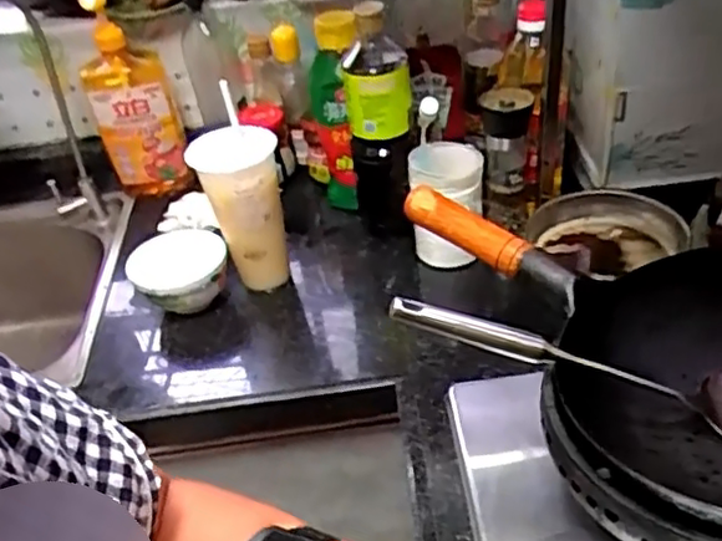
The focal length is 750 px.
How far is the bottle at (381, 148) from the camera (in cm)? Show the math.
Edge pixels: (372, 37), (391, 234)
Physical size ≈ 23.8 cm
Size in pixels = √((391 - 372)² + (234 - 37)²) = 198 px
Depth = focal length · physical size / size in pixels = 750 · 23.8 / 198 = 90.2 cm
